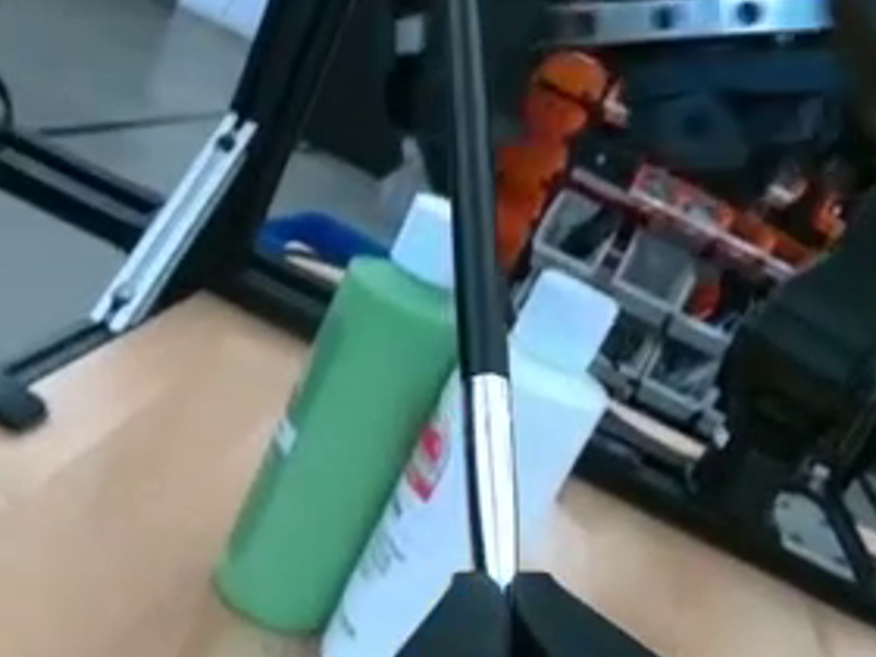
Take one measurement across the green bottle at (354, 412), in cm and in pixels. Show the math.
Actual size ≈ 4.4 cm
Edge pixels: (299, 387), (413, 440)
Apparent size = sqrt((413 - 299)^2 + (440 - 387)^2) = 126 px
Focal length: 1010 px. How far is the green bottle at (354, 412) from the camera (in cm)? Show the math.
Depth = focal length * actual size / apparent size = 1010 * 4.4 / 126 = 35.3 cm
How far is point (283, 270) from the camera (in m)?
0.66
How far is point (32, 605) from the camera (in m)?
0.33
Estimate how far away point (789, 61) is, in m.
0.24
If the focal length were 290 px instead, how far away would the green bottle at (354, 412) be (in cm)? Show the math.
Depth = focal length * actual size / apparent size = 290 * 4.4 / 126 = 10.1 cm
